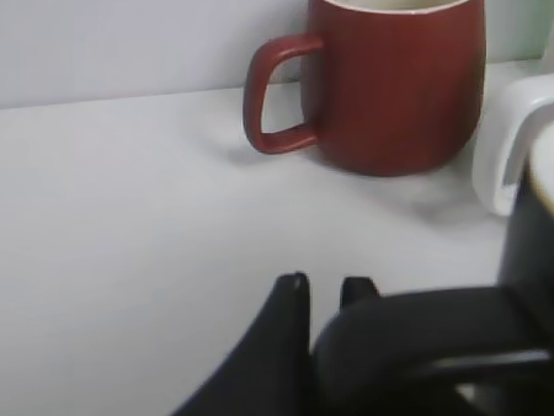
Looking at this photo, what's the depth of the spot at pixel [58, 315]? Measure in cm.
23 centimeters
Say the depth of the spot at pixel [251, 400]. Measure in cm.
8 centimeters
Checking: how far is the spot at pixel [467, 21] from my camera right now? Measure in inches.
10 inches
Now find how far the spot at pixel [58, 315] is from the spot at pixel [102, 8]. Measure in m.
0.18 meters
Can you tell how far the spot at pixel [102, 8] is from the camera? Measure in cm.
34 centimeters
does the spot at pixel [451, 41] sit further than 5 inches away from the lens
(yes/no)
Yes
